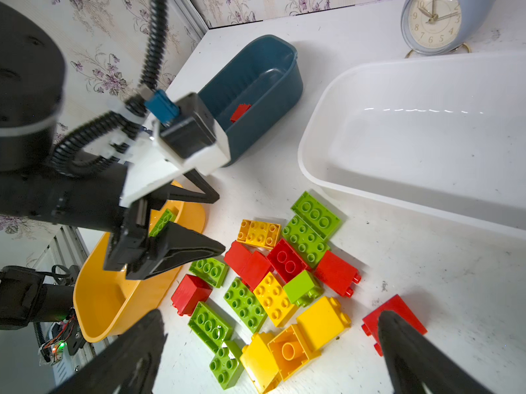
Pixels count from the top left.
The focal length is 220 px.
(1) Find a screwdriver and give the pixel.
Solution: Not visible.
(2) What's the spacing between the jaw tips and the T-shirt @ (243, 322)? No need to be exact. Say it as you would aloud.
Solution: Not visible.
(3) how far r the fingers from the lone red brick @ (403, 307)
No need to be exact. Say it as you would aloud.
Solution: One hundred fifty-five millimetres.
